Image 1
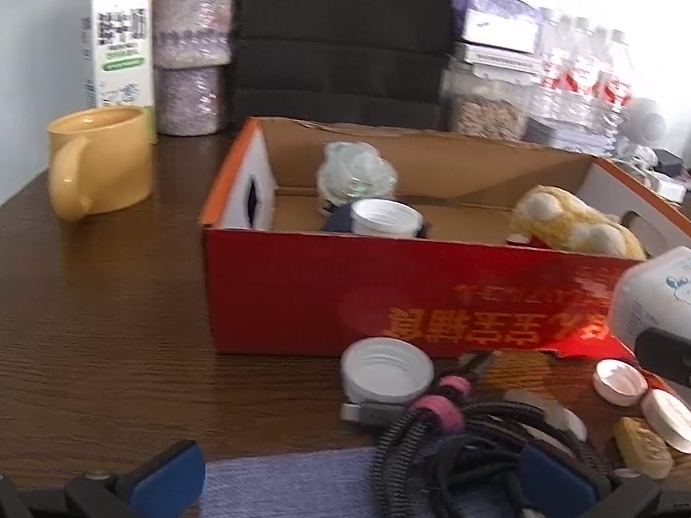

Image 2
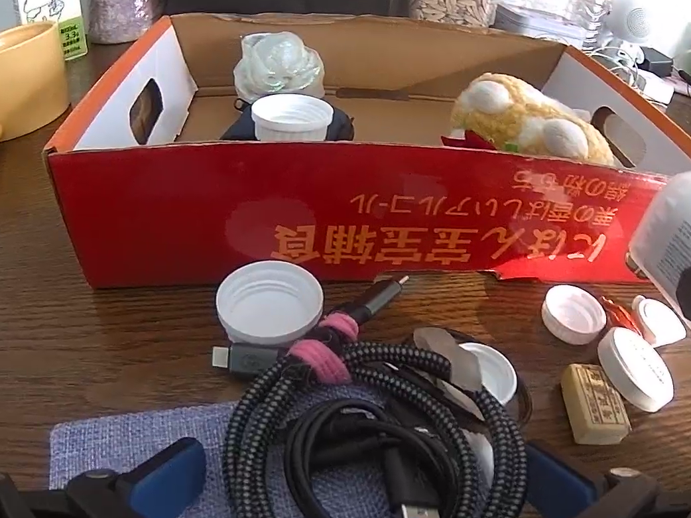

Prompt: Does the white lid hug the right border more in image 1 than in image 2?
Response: Yes

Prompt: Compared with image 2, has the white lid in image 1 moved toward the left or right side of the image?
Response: Right

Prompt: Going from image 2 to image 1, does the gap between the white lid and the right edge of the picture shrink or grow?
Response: Shrink

